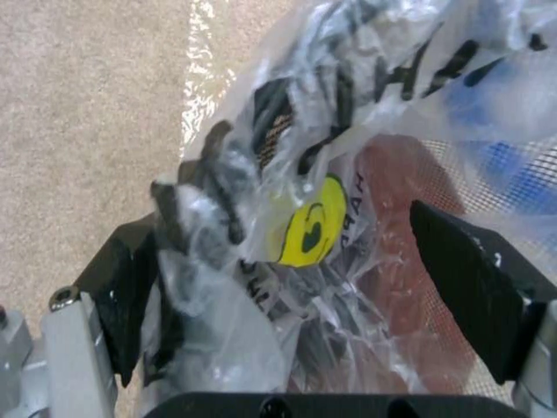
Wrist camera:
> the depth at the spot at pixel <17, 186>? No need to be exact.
31 cm
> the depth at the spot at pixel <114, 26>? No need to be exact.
32 cm
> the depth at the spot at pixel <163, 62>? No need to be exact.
33 cm
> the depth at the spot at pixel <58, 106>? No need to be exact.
32 cm
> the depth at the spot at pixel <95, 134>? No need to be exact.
32 cm
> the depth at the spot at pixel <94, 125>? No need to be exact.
32 cm
